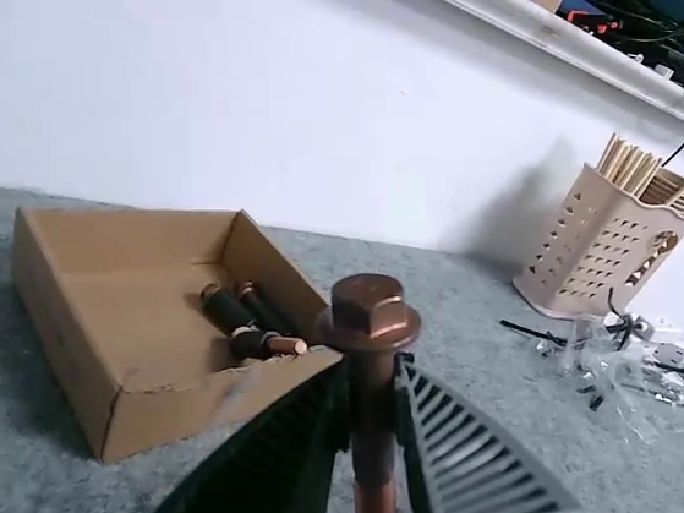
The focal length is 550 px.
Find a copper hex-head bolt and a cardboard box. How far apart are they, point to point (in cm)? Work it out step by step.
Copper hex-head bolt: at (368, 323), depth ≈ 10.8 cm
Cardboard box: at (110, 280), depth ≈ 36.6 cm
Offset in the image plane ≈ 18.0 cm
Depth offset = 36.6 - 10.8 = 25.8 cm
Straight-line distance = sqrt(offset in the image plane^2 + depth offset^2) = sqrt(18.0^2 + 25.8^2) = 31.5 cm
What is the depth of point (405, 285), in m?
0.541
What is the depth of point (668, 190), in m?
0.623
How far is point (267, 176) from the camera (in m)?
0.499
